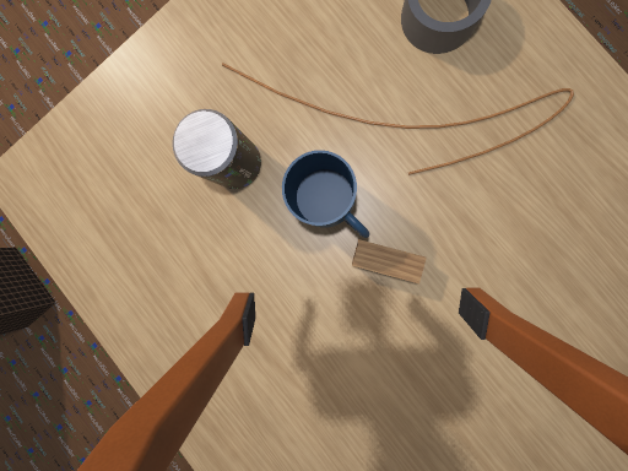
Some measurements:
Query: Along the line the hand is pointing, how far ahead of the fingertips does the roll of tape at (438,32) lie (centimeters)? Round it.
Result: 31 cm
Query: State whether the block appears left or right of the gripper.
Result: Right
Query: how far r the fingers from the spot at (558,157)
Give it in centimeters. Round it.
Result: 42 cm
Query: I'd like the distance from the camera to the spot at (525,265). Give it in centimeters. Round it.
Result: 43 cm
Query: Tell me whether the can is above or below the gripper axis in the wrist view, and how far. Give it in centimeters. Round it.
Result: Up 6 cm
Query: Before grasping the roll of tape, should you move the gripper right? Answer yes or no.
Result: Yes
